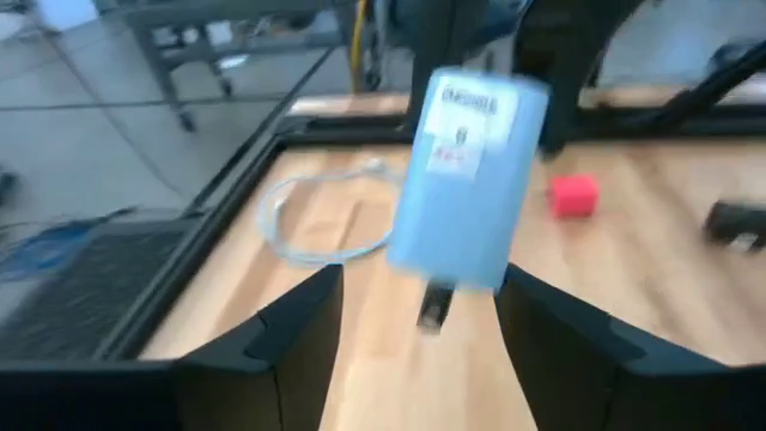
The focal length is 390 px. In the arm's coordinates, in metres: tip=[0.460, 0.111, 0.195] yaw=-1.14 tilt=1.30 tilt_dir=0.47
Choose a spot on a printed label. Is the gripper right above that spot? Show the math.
Printed label: pixel (461, 117)
Where the gripper would land: (422, 287)
Offset right in the picture ≈ 0.015 m
Offset up in the picture ≈ 0.017 m
Picture right, in the arm's axes = (cos(yaw), sin(yaw)) = (cos(-1.14), sin(-1.14)) = (0.418, -0.909)
Picture up, in the arm's axes = (-sin(yaw), cos(yaw)) = (0.909, 0.418)
Move = offset right × picture right + offset up × picture up = 0.015 × (0.418, -0.909) + 0.017 × (0.909, 0.418) = (0.022, -0.007) m
Goal = tip + move = (0.460, 0.111) + (0.022, -0.007) = (0.482, 0.104) m
Distance to move = √(0.022² + (-0.007)²) = 0.023 m
Lined up (within 0.02 m)? 0.023 ≥ 0.02, so no
